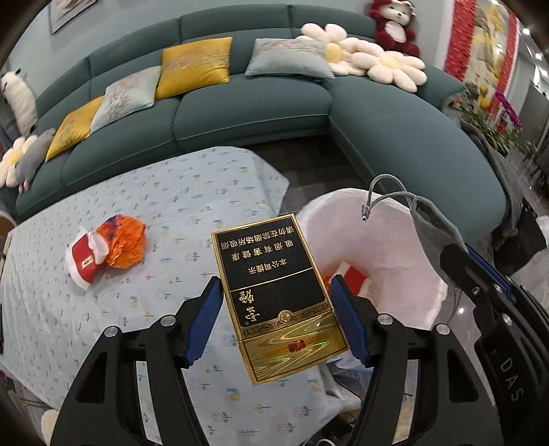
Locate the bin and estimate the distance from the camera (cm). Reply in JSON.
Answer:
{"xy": [388, 240], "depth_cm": 36.6}

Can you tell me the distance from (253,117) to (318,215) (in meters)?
0.643

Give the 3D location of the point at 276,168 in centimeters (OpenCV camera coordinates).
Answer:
(0.7, -28.0, 106.7)

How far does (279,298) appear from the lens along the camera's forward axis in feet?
0.349

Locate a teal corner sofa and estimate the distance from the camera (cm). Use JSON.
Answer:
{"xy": [240, 113], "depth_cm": 76.3}

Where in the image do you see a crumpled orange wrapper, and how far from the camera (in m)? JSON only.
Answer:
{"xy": [122, 244], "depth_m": 0.267}

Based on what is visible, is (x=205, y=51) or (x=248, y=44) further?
(x=248, y=44)

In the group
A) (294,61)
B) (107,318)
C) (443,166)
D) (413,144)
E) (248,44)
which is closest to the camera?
(107,318)

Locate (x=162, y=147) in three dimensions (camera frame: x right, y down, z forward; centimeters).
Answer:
(-47.4, -31.6, 75.7)

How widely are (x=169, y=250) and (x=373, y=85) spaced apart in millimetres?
1149

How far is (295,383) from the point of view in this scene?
19.4 cm

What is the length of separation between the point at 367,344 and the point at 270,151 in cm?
117.4

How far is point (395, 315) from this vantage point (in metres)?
0.312

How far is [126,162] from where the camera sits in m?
0.730

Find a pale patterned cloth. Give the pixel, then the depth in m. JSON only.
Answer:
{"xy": [172, 206], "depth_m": 0.360}

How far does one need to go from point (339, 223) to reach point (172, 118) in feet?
2.611

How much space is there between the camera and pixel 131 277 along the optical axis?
27.5 cm

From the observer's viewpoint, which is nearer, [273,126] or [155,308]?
[155,308]

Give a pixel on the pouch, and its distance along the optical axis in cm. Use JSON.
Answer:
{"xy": [432, 230], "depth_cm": 10.1}

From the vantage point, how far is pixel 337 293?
0.102 m

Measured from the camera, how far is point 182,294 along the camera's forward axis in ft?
0.867

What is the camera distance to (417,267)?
0.981ft
